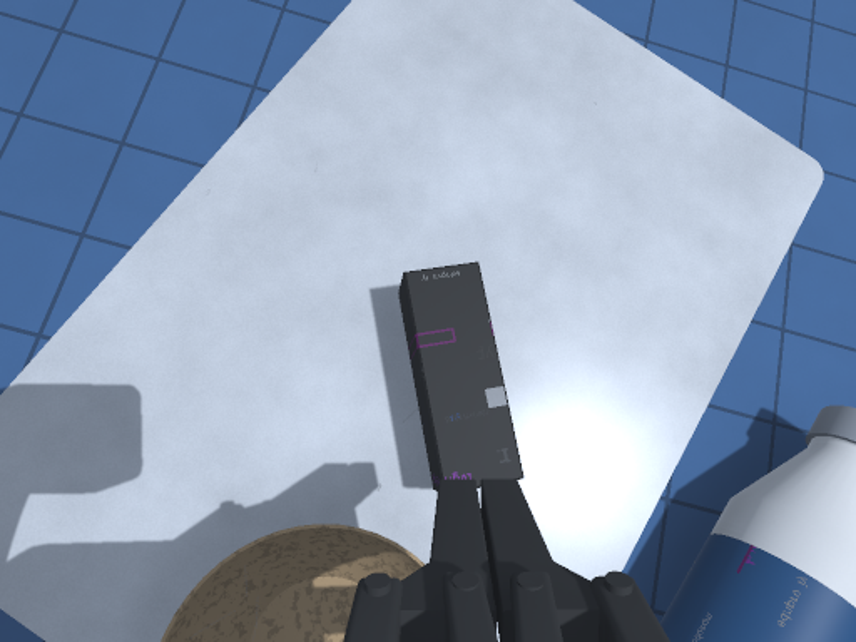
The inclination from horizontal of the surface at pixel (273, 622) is 0 degrees.
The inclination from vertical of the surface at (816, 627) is 80 degrees.
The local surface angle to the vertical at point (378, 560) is 34 degrees.
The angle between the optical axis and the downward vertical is 15 degrees.
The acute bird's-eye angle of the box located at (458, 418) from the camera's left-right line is 79 degrees.
